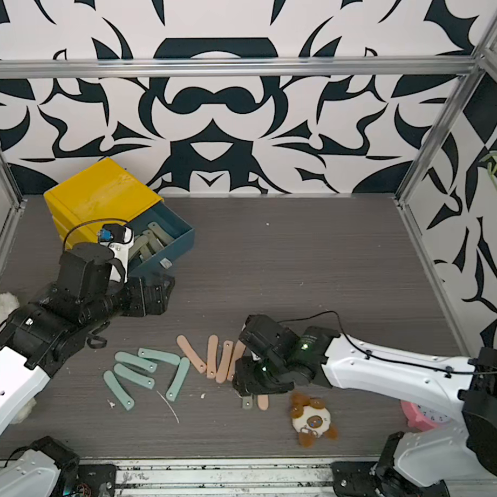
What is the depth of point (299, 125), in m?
1.090
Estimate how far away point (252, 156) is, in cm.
116.6
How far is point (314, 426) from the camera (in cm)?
79.3
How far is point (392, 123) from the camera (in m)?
1.088
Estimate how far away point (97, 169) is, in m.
0.978
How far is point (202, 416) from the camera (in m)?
0.841
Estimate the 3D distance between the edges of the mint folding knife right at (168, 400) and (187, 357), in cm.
9.7
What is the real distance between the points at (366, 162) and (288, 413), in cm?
73.7
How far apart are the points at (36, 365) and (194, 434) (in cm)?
46.7
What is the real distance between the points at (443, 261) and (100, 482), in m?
0.988
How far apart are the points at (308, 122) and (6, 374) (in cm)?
93.5
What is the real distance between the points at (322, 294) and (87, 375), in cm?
59.1
